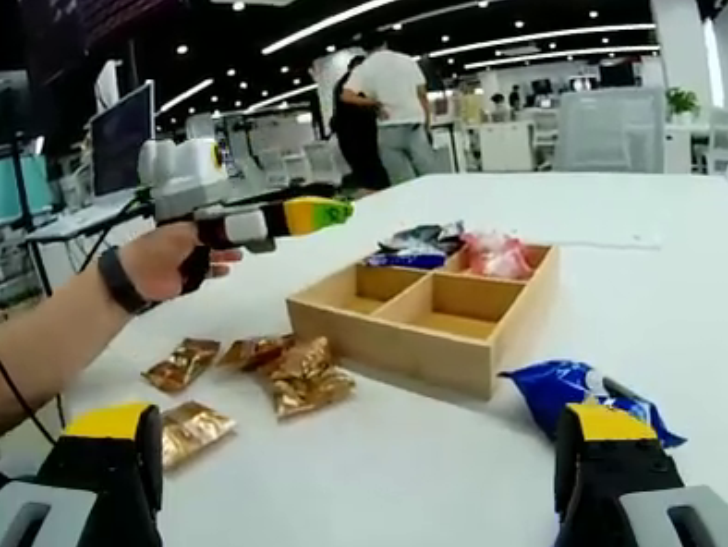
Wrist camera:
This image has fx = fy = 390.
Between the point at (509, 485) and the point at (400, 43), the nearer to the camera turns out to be the point at (509, 485).
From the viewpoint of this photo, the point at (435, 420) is 9.8 inches away.
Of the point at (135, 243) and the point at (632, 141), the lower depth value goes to the point at (135, 243).
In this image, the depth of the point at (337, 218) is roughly 11.7 inches.
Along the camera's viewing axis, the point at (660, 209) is 21.6 inches out.
